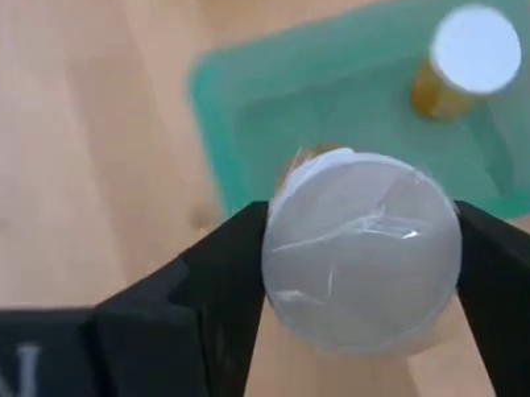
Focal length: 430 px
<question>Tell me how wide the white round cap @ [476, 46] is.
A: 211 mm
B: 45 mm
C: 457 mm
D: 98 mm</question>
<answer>B</answer>
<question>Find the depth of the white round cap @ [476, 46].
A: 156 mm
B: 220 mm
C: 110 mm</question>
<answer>B</answer>
